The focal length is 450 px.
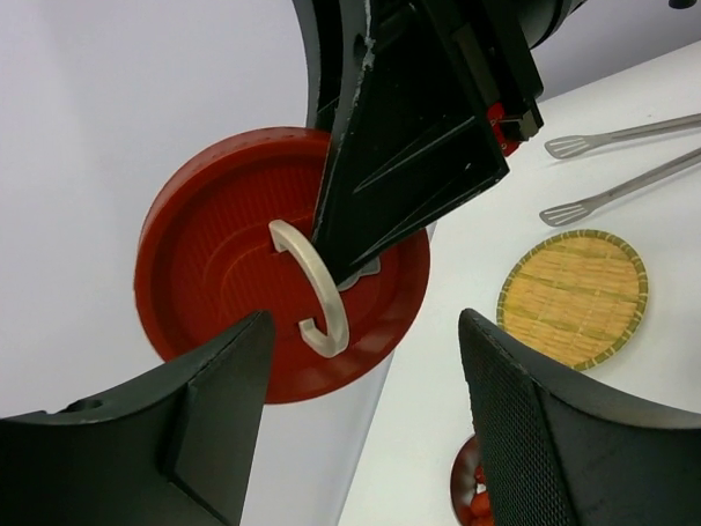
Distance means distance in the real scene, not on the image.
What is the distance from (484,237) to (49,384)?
58.8 centimetres

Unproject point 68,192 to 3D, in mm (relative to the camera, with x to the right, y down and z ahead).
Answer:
(-322, -81, 518)

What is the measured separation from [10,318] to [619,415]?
0.576 meters

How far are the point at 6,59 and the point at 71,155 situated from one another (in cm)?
11.6

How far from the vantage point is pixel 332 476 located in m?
0.676

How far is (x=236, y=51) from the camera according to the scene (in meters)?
0.640

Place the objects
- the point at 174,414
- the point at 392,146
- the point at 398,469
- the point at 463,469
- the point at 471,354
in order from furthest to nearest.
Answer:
the point at 398,469 → the point at 463,469 → the point at 392,146 → the point at 471,354 → the point at 174,414

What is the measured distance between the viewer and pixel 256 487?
2.006 feet

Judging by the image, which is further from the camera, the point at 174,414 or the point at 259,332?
the point at 259,332

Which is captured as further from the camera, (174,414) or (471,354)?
(471,354)

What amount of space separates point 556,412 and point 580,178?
598 mm

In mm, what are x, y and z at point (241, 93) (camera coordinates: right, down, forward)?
(-154, -240, 639)

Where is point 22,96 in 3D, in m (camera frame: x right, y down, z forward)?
(-0.364, -0.185, 0.503)

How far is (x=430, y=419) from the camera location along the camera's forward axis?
60.6 centimetres

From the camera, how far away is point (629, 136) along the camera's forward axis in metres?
0.554

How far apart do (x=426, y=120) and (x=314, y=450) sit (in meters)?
0.608

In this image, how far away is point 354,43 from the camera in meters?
0.139

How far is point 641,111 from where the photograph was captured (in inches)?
22.03

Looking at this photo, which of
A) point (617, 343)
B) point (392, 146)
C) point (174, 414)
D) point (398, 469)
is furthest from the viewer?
point (398, 469)

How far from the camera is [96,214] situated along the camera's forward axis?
53.1cm

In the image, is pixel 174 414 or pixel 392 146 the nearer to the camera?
pixel 174 414

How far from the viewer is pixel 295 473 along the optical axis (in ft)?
2.113

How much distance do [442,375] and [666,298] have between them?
0.955 ft
